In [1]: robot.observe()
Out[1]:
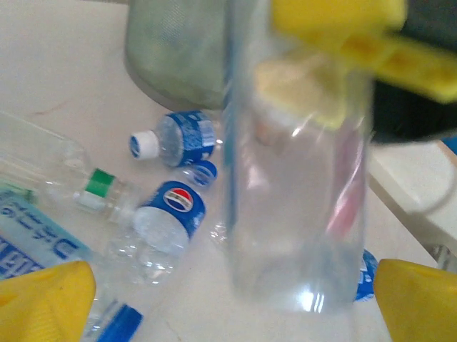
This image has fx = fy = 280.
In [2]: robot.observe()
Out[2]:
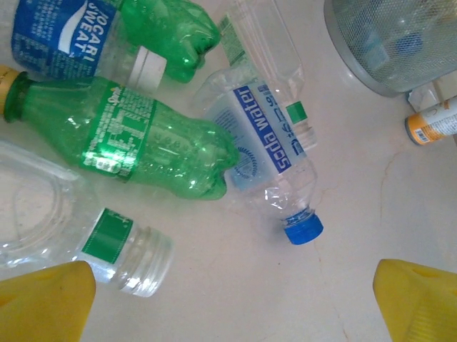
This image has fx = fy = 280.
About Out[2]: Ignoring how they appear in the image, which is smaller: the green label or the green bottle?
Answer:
the green label
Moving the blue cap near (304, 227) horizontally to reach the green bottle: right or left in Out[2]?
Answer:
left
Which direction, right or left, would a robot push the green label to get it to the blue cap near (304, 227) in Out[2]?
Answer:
right
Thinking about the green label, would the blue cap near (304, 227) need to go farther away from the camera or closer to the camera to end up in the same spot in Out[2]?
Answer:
closer
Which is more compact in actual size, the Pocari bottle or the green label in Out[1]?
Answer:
the green label
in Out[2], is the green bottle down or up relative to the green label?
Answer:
up
